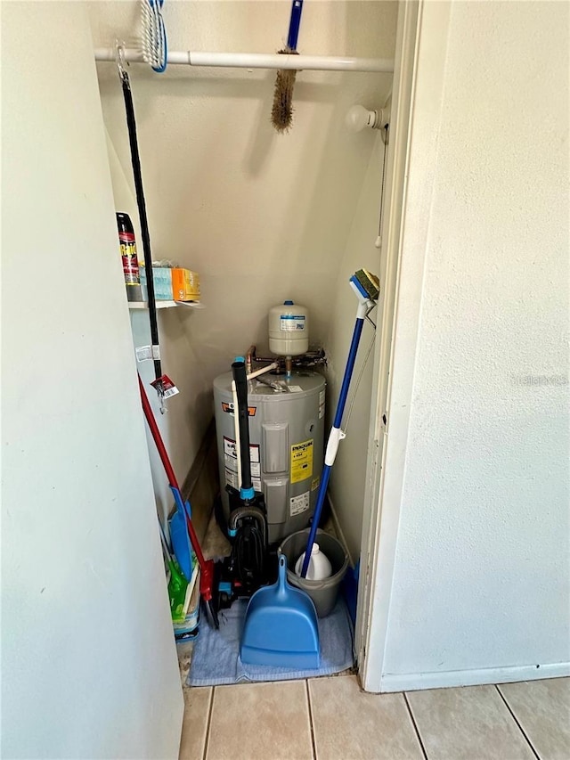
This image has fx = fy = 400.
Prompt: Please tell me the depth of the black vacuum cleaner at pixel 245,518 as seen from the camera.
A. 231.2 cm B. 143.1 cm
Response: B. 143.1 cm

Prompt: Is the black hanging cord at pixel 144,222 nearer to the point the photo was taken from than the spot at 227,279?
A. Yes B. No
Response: A. Yes

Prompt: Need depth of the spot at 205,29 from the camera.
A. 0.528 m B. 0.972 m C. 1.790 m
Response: B. 0.972 m

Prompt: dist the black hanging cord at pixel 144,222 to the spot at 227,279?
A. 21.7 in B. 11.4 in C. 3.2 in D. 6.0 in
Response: A. 21.7 in

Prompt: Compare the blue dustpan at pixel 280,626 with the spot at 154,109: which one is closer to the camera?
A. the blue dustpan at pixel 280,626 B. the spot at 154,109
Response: B. the spot at 154,109

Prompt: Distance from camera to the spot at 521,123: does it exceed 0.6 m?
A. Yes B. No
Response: A. Yes

